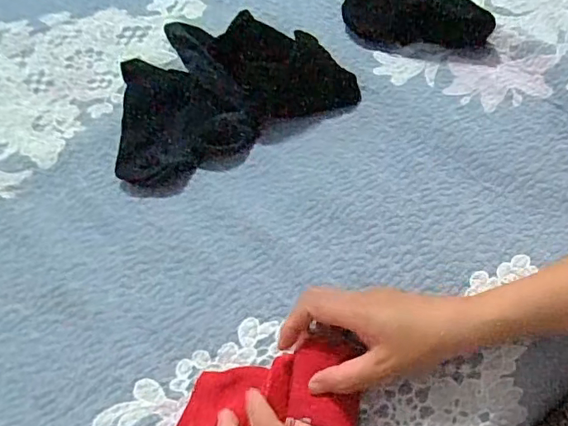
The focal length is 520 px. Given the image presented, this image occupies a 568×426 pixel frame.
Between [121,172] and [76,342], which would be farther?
[121,172]

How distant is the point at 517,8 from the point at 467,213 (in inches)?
10.59

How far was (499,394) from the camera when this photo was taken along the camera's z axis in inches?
13.60

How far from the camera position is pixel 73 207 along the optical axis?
0.515 metres

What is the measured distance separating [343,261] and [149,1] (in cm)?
40.6

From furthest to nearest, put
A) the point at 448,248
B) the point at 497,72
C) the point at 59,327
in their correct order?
the point at 497,72 → the point at 59,327 → the point at 448,248

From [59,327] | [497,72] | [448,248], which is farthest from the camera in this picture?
[497,72]

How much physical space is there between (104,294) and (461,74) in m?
0.379

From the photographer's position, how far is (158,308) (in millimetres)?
444

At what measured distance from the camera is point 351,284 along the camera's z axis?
416 millimetres

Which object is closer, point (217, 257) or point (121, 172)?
point (217, 257)

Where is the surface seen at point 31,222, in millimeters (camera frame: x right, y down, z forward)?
(-204, 10, 512)

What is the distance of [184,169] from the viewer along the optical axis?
516 mm

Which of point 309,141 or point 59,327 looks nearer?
point 59,327

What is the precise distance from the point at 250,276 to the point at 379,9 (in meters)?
0.310

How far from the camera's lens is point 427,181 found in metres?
0.453

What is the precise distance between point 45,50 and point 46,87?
0.052m

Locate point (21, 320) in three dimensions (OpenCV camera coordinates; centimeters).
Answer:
(-19.2, 8.4, 46.2)

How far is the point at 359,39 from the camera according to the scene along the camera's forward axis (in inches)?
22.19

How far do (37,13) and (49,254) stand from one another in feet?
1.020

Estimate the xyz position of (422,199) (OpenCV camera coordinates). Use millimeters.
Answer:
(121, -12, 441)

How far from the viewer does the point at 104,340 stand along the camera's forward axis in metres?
0.436

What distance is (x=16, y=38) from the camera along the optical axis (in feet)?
2.128
